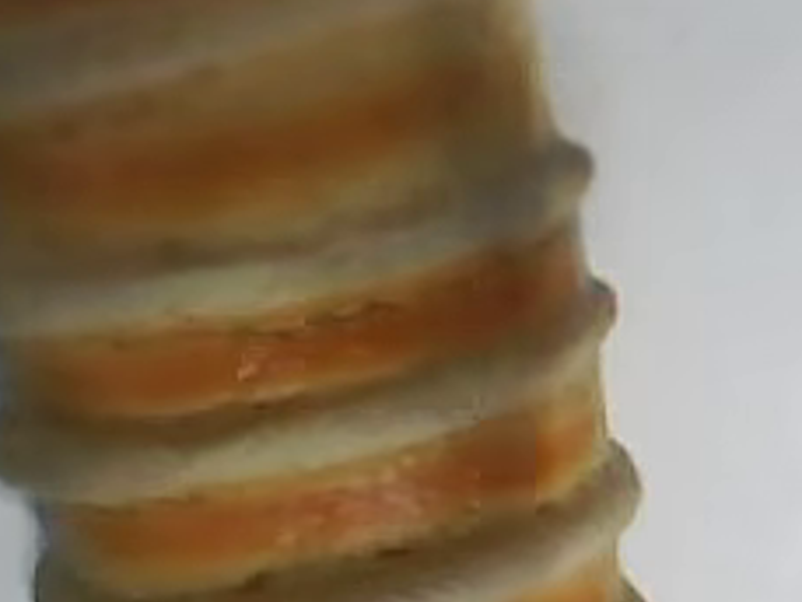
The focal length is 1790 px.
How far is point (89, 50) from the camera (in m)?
0.143
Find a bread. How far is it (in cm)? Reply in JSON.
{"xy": [292, 306], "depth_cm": 14.5}
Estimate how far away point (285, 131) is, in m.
0.143
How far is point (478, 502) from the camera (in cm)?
15.6
